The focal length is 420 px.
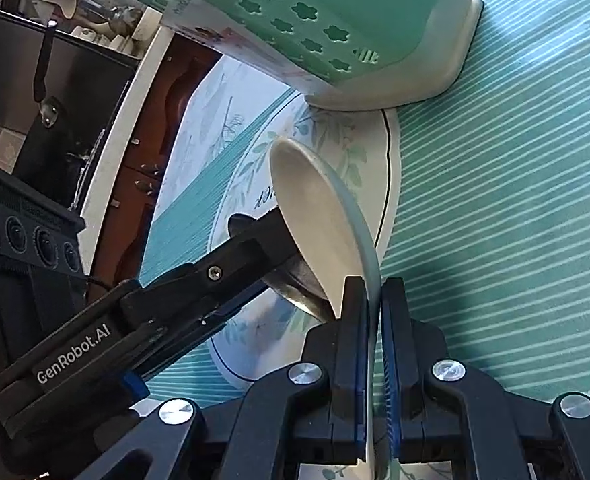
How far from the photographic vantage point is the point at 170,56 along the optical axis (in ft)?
3.314

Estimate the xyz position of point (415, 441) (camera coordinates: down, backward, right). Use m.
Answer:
(0.038, -0.067, 0.020)

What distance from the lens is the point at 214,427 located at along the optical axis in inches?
2.90

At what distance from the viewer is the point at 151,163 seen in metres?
0.860

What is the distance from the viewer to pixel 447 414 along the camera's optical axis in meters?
0.072

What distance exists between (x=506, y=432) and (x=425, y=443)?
1.6cm

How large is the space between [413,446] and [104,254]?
74.7 centimetres

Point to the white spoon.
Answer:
(318, 210)

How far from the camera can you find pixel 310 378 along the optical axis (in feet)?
0.267

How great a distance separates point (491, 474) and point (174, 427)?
0.178 ft

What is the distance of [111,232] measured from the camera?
74.0 centimetres

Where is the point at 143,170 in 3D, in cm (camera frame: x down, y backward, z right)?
(-14.0, -84.1, -33.1)

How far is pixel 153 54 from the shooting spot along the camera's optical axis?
0.970 metres

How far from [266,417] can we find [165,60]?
110.2 cm

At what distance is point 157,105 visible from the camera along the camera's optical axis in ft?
3.046
